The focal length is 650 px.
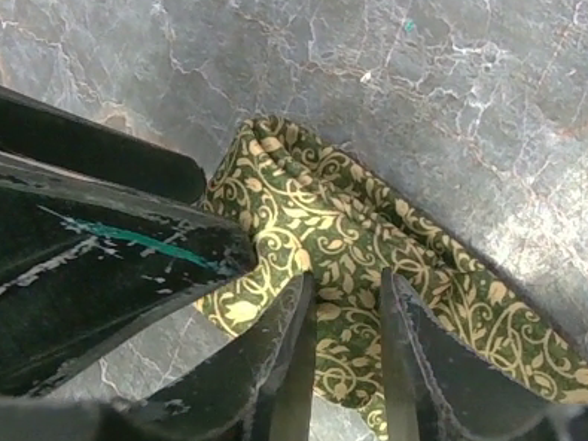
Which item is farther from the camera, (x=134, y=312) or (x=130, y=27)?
(x=130, y=27)

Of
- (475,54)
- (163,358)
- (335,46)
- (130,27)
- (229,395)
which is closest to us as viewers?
(229,395)

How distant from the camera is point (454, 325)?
15.4 centimetres

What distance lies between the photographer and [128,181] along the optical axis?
198 millimetres

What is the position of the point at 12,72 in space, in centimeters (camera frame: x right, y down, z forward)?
(-12.7, -6.7, 30.3)

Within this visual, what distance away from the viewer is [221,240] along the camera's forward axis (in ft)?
0.48

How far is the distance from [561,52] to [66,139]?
135 mm

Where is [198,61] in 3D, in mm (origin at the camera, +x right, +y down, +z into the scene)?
(-33, -55, 227)

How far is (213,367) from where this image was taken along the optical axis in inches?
3.67

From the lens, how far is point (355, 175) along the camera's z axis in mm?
175

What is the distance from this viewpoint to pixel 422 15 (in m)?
0.17

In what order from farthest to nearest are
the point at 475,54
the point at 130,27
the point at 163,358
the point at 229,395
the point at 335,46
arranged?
the point at 130,27
the point at 163,358
the point at 335,46
the point at 475,54
the point at 229,395

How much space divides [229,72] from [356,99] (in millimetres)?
53

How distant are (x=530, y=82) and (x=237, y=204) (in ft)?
0.26

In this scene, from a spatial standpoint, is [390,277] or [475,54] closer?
[390,277]

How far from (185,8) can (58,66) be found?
0.08 meters

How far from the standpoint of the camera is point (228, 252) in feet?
0.49

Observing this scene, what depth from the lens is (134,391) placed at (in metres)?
0.24

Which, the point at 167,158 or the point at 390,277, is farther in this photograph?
the point at 167,158

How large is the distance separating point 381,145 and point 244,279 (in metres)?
0.05

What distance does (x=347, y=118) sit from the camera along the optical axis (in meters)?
0.19

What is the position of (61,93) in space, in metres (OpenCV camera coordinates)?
(-0.096, -0.053, 0.277)

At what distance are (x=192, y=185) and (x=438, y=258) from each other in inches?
3.31
